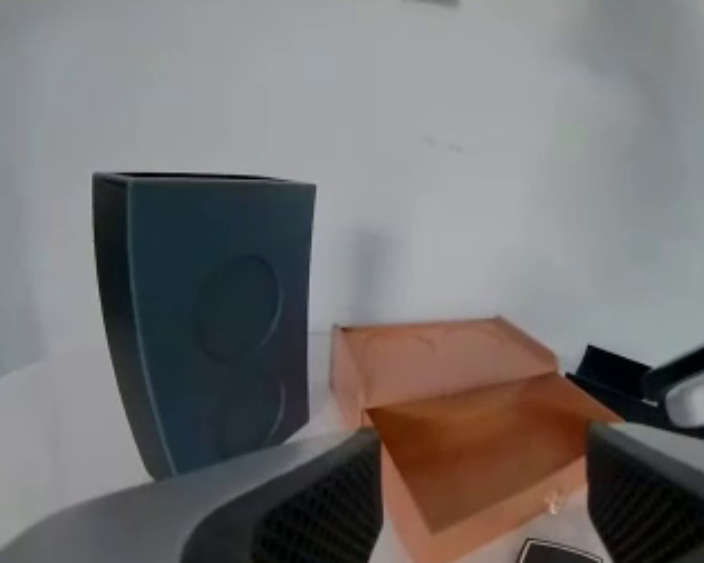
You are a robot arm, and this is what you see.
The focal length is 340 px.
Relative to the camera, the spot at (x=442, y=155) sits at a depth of 18.1 inches.
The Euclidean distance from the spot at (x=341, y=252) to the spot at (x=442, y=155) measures 8.4 inches.
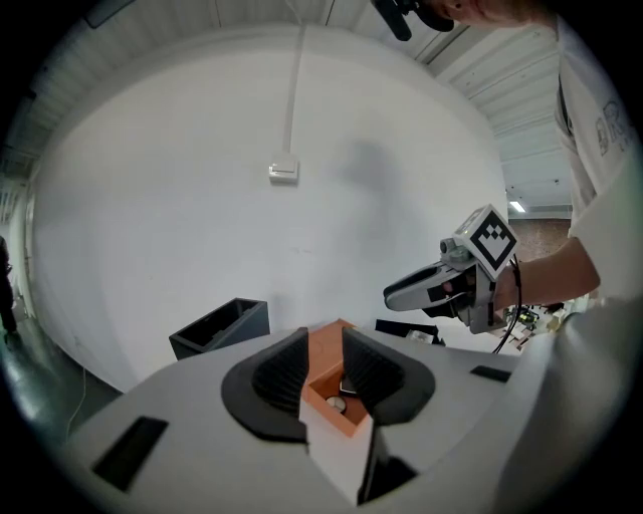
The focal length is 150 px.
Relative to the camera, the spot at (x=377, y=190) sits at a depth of 20.4 inches.
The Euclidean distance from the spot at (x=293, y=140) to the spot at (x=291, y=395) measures 24.3 inches.
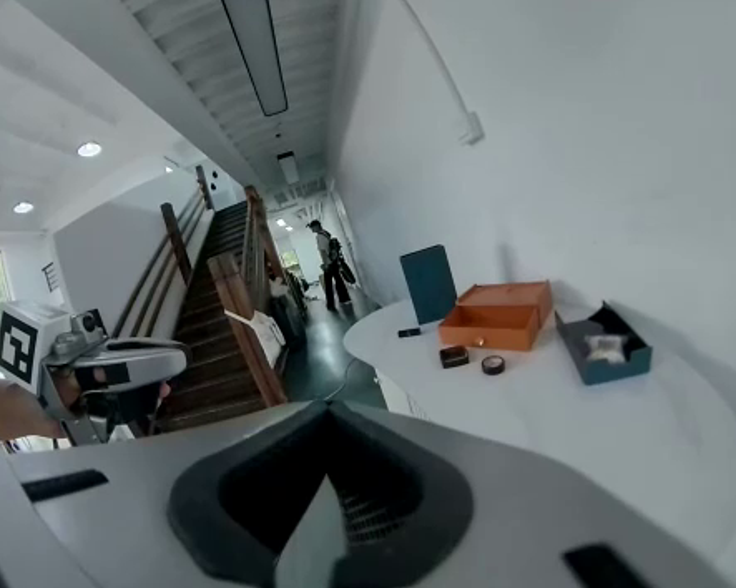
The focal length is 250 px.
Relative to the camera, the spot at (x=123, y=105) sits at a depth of 55.6 inches.
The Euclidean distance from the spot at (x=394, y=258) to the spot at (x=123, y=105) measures 123.9 inches.
